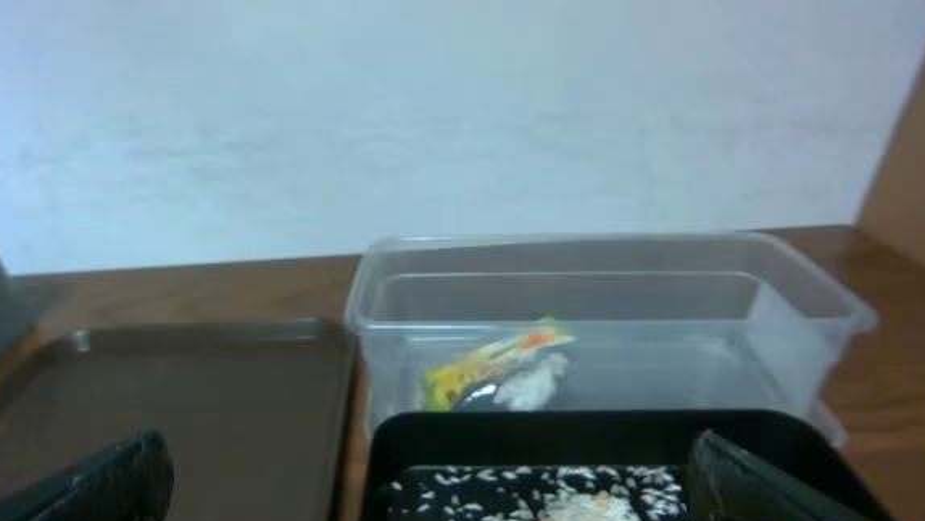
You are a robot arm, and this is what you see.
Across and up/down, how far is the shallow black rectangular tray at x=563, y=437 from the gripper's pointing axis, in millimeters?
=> right 91 mm, down 156 mm
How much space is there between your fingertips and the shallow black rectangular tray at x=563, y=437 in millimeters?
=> 265 mm
